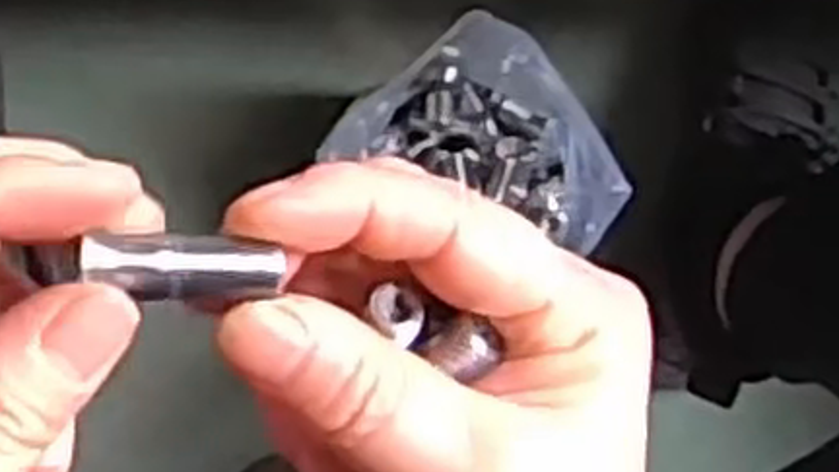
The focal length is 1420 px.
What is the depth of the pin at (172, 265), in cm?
24.3
